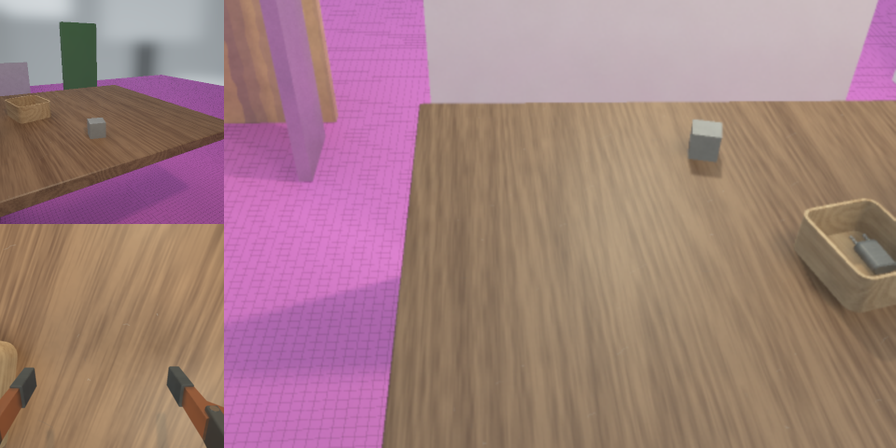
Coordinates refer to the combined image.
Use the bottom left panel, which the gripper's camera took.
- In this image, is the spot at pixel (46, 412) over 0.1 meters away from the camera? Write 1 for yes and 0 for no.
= 1
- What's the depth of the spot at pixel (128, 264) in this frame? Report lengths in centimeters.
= 20.6
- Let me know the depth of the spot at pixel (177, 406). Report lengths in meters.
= 0.201
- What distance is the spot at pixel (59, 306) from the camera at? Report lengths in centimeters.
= 21.8
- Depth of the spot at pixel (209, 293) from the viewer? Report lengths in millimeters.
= 195
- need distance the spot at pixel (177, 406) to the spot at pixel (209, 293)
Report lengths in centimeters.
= 11.5
